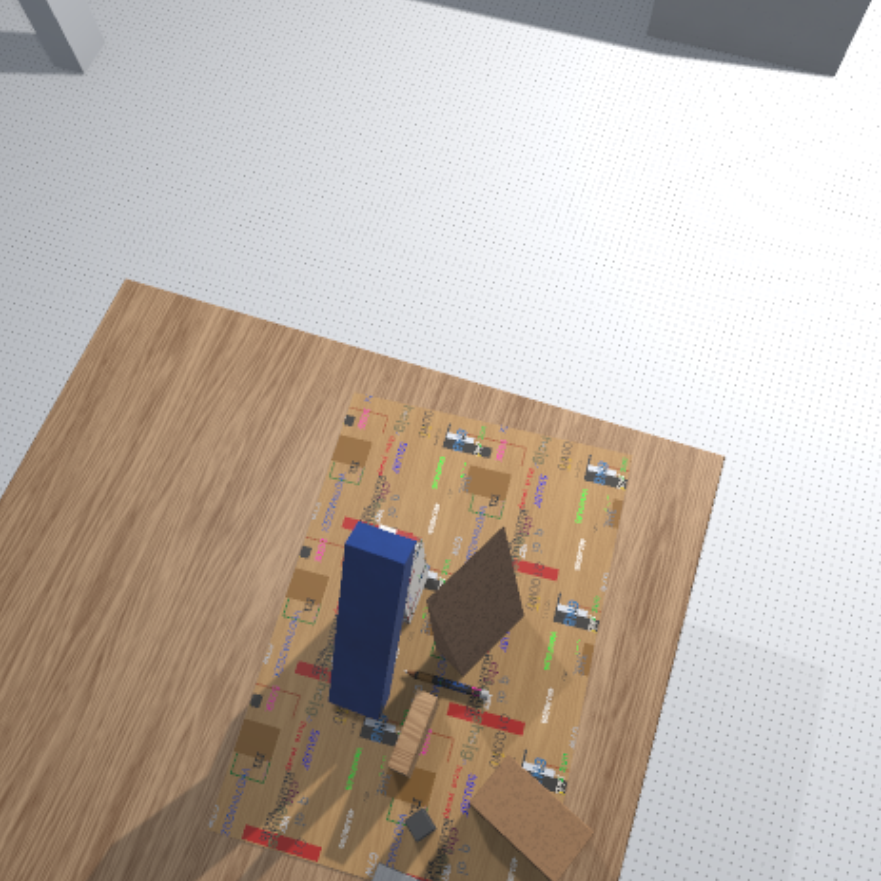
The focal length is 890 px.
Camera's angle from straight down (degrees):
24
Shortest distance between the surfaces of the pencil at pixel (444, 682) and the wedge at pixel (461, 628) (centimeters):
0.7
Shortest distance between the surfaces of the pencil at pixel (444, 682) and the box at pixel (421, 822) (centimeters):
11.1
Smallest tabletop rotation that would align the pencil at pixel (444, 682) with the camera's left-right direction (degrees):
16
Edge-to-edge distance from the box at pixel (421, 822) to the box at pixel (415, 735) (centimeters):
3.0
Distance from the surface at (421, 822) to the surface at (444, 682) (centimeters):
13.8
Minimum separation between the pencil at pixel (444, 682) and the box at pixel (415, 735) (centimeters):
1.4
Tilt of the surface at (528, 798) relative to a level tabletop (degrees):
0
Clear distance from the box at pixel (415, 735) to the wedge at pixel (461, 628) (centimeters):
3.5
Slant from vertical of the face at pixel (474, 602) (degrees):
10
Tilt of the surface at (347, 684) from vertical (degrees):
30
